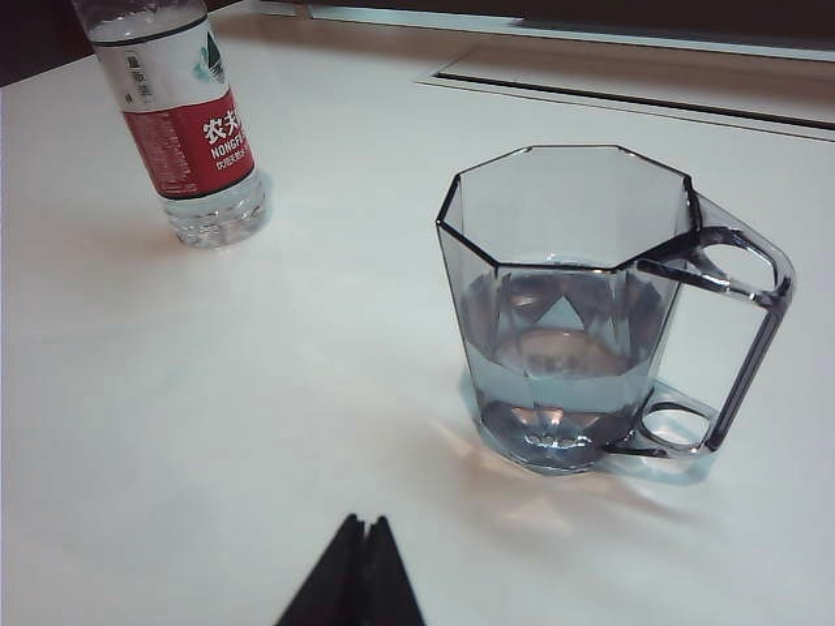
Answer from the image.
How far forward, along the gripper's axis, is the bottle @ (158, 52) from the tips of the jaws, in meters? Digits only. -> 0.270
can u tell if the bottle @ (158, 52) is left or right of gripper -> left
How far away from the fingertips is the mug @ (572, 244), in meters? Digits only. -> 0.170
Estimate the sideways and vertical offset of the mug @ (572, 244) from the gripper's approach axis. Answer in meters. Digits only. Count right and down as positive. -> [0.065, 0.020]
